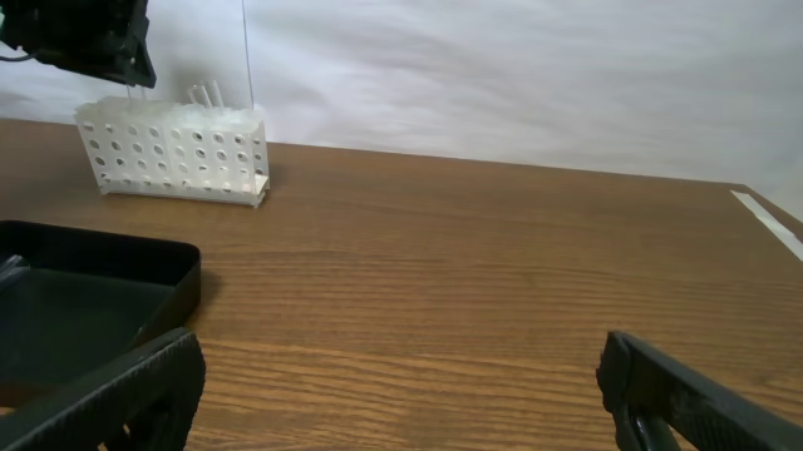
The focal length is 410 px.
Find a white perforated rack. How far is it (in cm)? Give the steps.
Pixel: (168, 149)
Edges: (84, 143), (266, 158)
Size in pixels = √((266 − 84)² + (158 − 143)²) = 183 px
True size ≈ 18.5 cm
Distance from the camera = focal length × true size / size in pixels = 410 × 18.5 / 183 = 41.4 cm
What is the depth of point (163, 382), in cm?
8.4
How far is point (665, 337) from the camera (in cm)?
35.0
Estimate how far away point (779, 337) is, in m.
0.363
